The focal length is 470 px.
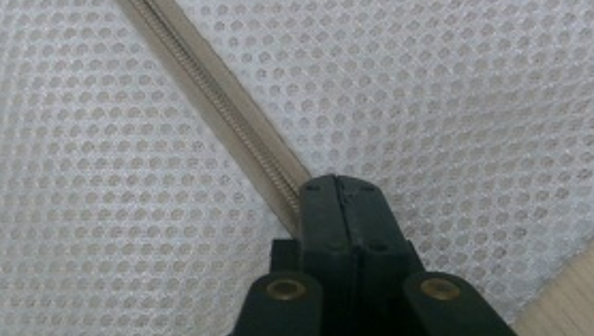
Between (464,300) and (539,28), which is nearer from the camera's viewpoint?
(464,300)

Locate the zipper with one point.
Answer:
(197, 82)

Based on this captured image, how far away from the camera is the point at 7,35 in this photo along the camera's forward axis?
0.426 feet

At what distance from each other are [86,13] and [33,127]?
0.113 ft

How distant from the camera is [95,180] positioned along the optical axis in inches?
4.79

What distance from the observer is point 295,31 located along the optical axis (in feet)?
0.413

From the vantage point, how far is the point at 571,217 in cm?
11.2

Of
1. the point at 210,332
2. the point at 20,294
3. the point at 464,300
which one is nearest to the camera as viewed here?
the point at 464,300

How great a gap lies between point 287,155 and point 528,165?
0.197ft

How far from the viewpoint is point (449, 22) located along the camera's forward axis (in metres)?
0.123

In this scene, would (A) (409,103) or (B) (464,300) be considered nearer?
(B) (464,300)

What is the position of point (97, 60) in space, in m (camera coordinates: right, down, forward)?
(-0.055, -0.029, 0.127)

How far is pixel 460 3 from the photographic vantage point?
0.123m

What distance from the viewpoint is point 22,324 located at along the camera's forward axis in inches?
4.68

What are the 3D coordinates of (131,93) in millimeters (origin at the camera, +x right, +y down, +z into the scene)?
(-45, -20, 125)

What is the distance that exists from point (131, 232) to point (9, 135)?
4.4 centimetres

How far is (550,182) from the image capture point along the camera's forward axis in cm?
11.3
